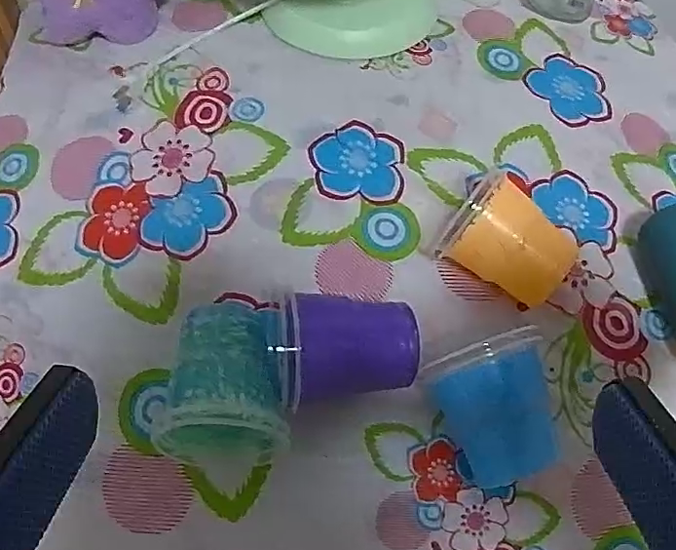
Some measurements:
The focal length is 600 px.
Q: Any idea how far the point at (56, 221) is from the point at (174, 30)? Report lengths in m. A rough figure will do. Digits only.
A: 0.23
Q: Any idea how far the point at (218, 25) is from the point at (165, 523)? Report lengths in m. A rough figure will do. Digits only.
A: 0.44
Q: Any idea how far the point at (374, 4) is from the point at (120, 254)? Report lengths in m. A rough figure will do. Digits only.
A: 0.33
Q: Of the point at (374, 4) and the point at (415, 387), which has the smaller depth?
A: point at (415, 387)
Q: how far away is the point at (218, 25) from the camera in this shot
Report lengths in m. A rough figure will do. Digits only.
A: 0.53
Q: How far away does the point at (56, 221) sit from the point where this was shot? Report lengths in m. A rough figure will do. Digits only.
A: 0.43
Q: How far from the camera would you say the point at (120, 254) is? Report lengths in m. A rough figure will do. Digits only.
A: 0.42
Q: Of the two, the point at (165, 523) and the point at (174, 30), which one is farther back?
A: point at (174, 30)
